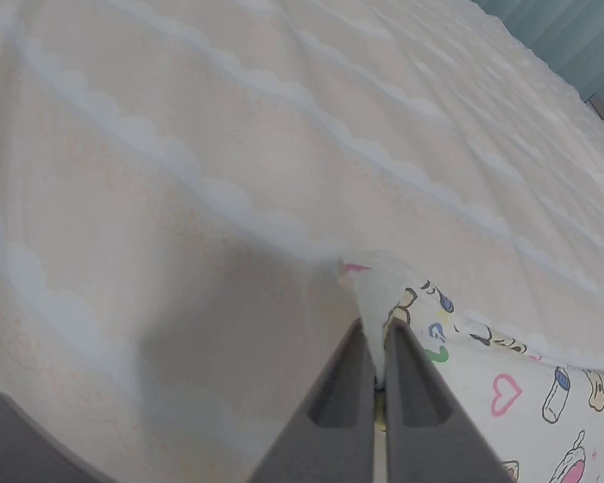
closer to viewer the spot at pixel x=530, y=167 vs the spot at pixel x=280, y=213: The spot at pixel x=280, y=213.
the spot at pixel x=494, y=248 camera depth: 15.2 centimetres.
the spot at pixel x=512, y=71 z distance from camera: 31.9 centimetres.
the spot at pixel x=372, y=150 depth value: 15.3 centimetres.
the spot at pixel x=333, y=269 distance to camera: 12.0 centimetres.
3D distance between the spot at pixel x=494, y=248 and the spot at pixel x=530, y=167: 14.6 centimetres.
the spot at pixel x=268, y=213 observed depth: 12.2 centimetres.
